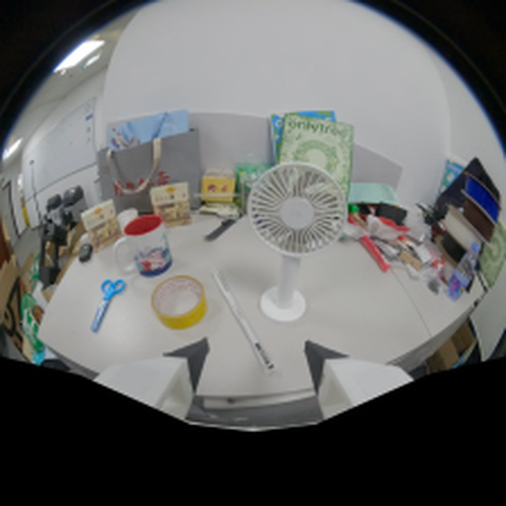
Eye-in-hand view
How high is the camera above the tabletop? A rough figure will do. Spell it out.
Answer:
Twenty-five centimetres.
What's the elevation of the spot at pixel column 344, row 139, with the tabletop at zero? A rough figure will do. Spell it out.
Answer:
Twenty-five centimetres.
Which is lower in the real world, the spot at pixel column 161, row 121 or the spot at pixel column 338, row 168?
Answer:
The spot at pixel column 338, row 168.
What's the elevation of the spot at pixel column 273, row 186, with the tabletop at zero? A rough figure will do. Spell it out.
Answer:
Nineteen centimetres.
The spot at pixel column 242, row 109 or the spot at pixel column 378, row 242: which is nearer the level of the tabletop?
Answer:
The spot at pixel column 378, row 242.
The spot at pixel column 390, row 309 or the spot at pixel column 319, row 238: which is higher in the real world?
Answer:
The spot at pixel column 319, row 238.
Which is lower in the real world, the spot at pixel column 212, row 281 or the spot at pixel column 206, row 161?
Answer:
The spot at pixel column 212, row 281.
